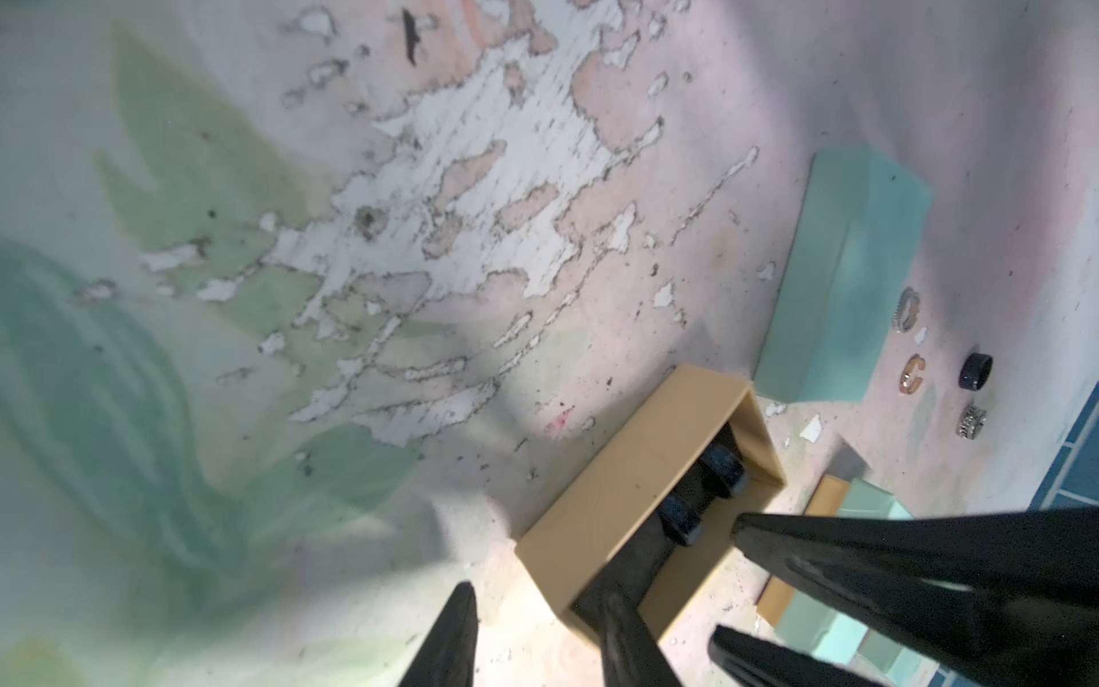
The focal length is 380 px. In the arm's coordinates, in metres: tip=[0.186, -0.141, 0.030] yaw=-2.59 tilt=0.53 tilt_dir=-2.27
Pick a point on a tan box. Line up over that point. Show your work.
Tan box: pixel (700, 399)
Spot straight below the gripper: (537, 586)
Error right in the image ≈ 0.052 m
Error up in the image ≈ 0.036 m
Image right, in the arm's axes = (cos(yaw), sin(yaw)) = (cos(-2.59), sin(-2.59)) = (-0.852, -0.524)
Image up, in the arm's axes = (-sin(yaw), cos(yaw)) = (0.524, -0.852)
Move = error right × image right + error up × image up = 0.052 × (-0.852, -0.524) + 0.036 × (0.524, -0.852) = (-0.025, -0.058) m
Target = tip + move = (0.186, -0.141) + (-0.025, -0.058) = (0.161, -0.199) m
Distance to move = √((-0.025)² + (-0.058)²) = 0.063 m
Already lined up (within 0.02 m)? 0.063 ≥ 0.02, so no
